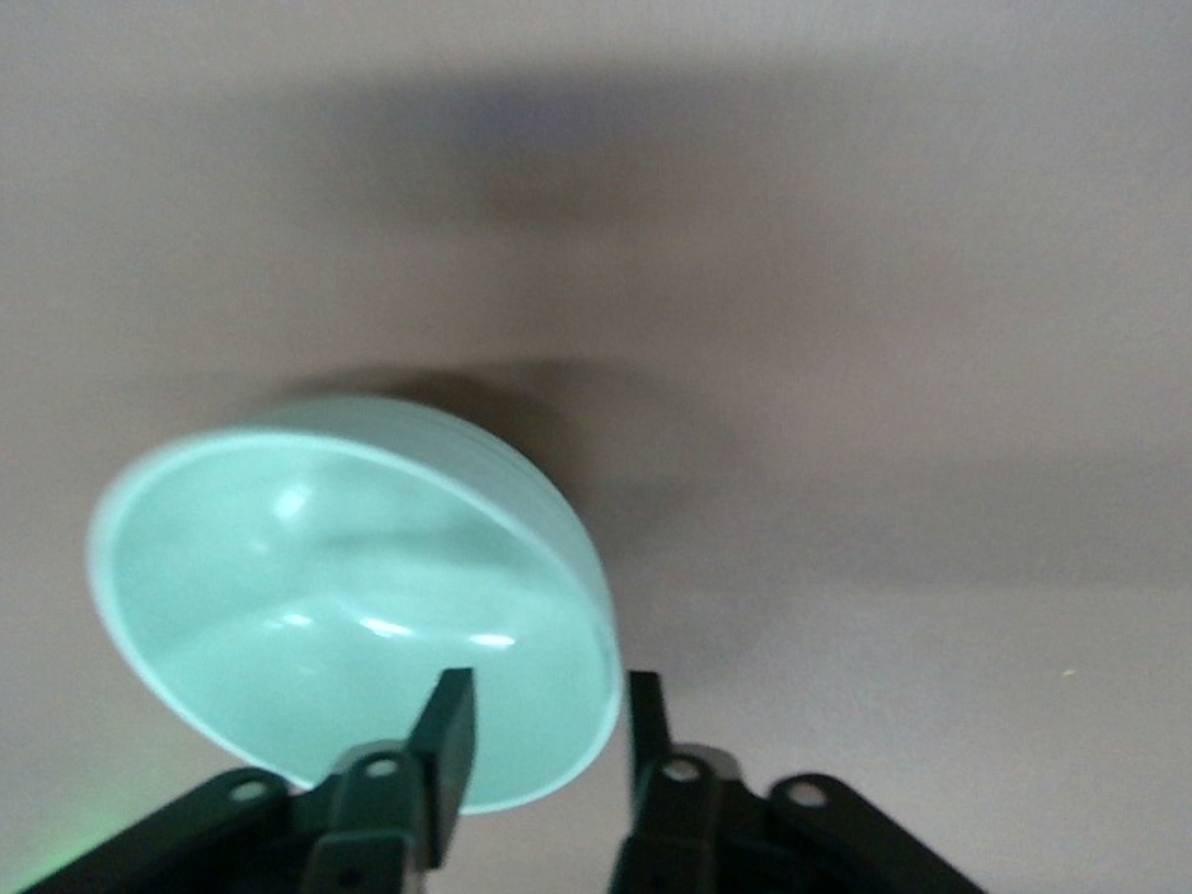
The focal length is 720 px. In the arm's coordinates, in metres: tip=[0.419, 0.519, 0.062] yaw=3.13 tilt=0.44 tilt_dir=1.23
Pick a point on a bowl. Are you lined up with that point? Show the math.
Bowl: pixel (336, 596)
Going straight down, the gripper lands at: (596, 531)
Offset right in the picture ≈ -0.081 m
Offset up in the picture ≈ -0.019 m
Picture right, in the arm's axes = (cos(yaw), sin(yaw)) = (cos(3.13), sin(3.13)) = (-1.000, 0.012)
Picture up, in the arm's axes = (-sin(yaw), cos(yaw)) = (-0.012, -1.000)
Move = offset right × picture right + offset up × picture up = -0.081 × (-1.000, 0.012) + (-0.019) × (-0.012, -1.000) = (0.081, 0.018) m
Target = tip + move = (0.419, 0.519) + (0.081, 0.018) = (0.500, 0.537) m
Distance to move = √(0.081² + 0.018²) = 0.083 m
Lined up (within 0.02 m)? 0.083 ≥ 0.02, so no
